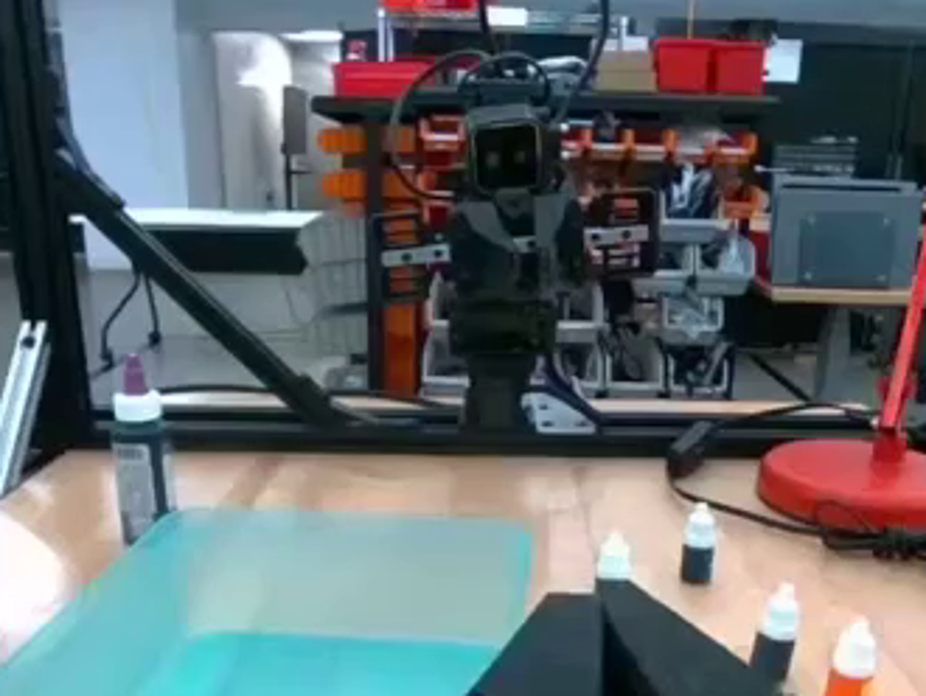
The orange bottle at x=854, y=652 is, relative to the gripper in this image, on the right.
The gripper backs away from the white cap at x=778, y=627 by moving to the left.
